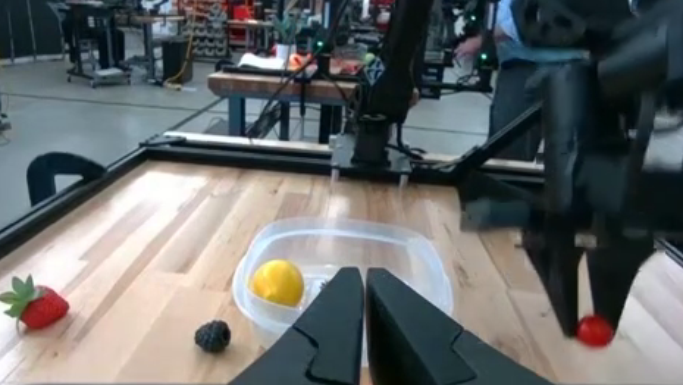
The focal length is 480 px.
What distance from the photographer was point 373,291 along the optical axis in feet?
0.30

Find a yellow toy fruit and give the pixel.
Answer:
(278, 282)

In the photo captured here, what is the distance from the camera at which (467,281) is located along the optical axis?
488 mm

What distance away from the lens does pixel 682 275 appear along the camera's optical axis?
21.13 inches

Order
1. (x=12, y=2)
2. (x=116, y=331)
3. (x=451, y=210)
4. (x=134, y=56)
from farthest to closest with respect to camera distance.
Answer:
1. (x=134, y=56)
2. (x=12, y=2)
3. (x=451, y=210)
4. (x=116, y=331)

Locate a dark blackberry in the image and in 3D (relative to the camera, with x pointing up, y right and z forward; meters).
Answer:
(212, 337), at (-0.108, -0.097, 0.349)

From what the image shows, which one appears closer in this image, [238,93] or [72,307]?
[72,307]

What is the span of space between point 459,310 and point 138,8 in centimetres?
485.7

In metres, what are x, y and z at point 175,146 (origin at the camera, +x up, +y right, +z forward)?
(0.076, -0.276, 0.784)

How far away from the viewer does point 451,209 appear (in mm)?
669

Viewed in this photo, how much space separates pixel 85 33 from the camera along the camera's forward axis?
4394 mm

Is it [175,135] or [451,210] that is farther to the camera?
[175,135]

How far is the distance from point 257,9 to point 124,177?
14.050ft

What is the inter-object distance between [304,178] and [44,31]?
481.0 centimetres

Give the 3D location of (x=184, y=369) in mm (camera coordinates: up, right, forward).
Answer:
(-126, -112, 330)

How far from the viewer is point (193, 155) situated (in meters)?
0.76

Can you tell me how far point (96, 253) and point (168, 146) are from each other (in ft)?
1.15

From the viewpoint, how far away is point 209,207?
59.3 centimetres

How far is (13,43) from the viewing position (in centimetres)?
410.3
